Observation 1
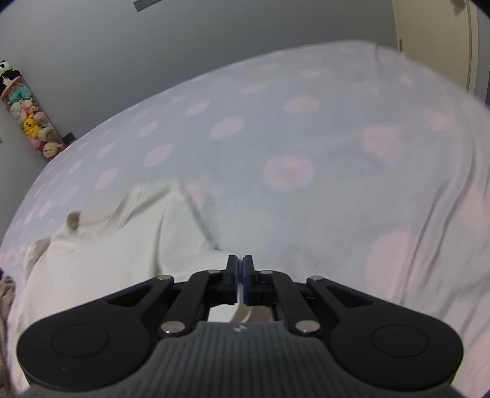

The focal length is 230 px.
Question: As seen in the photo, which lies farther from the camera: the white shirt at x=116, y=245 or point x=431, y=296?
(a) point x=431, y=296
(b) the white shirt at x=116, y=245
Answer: b

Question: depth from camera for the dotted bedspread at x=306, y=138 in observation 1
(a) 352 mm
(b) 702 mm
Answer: a

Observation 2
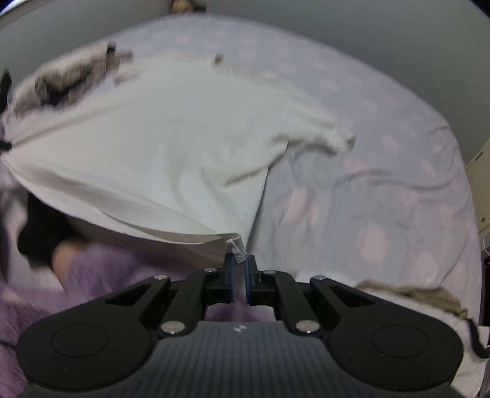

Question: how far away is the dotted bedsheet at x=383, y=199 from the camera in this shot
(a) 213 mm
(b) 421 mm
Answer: b

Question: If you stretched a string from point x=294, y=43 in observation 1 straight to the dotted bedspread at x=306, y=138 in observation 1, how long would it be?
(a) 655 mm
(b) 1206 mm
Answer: b

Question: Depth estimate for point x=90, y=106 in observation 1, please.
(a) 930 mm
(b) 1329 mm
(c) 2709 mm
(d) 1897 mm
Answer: b

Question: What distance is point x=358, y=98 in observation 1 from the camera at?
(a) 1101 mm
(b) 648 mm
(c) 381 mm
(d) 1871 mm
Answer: c

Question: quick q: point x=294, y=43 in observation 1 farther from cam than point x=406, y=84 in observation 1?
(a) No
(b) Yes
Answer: b

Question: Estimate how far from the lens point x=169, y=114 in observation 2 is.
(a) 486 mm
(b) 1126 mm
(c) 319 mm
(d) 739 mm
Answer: a

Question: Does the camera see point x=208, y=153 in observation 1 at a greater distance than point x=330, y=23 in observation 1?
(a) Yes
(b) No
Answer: b

